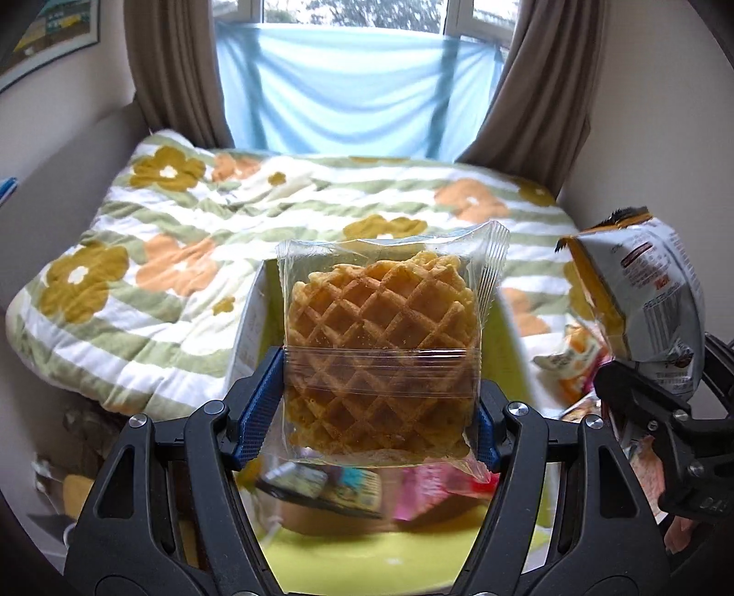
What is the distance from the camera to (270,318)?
0.306m

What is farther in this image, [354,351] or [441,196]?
[441,196]

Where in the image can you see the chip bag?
[641,293]

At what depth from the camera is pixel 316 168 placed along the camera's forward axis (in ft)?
3.420

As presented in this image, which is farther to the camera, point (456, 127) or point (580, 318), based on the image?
point (456, 127)

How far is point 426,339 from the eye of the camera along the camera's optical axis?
0.092m

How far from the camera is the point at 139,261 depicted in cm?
62.4

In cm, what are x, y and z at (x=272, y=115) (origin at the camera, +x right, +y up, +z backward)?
(-45.8, 80.9, -113.4)

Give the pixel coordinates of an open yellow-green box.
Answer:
(367, 550)

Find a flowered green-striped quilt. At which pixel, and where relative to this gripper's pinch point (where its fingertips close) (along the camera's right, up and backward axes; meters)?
(228, 256), offset (-0.407, 0.113, -0.625)

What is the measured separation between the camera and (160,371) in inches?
19.27

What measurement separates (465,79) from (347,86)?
1.862ft

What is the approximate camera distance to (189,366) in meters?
0.514

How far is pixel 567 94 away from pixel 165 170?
180.3 centimetres

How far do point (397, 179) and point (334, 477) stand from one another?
1043 millimetres

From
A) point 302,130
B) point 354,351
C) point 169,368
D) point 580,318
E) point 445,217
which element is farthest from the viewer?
point 302,130

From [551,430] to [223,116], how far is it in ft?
4.794

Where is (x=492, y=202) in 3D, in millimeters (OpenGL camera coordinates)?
(502, 327, -1029)

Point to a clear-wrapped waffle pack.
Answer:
[380,340]

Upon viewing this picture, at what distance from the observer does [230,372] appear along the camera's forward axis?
0.683 ft

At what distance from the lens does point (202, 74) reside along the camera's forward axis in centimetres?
78.9
